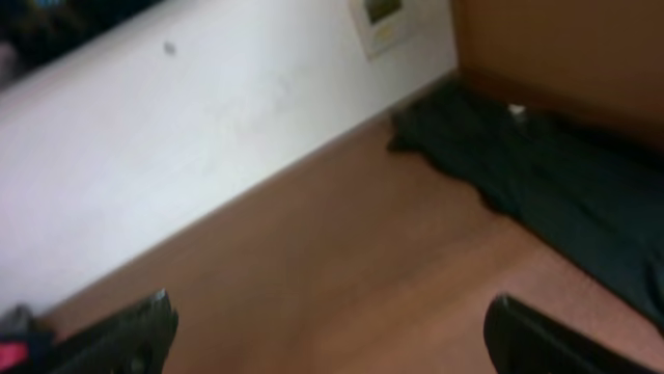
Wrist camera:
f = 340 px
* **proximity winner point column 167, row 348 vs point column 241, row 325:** Point column 167, row 348.
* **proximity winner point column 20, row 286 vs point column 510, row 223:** Point column 510, row 223.
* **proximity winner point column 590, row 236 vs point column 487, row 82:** Point column 590, row 236.
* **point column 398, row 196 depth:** 593 mm.
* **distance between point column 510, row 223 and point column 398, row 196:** 184 mm.
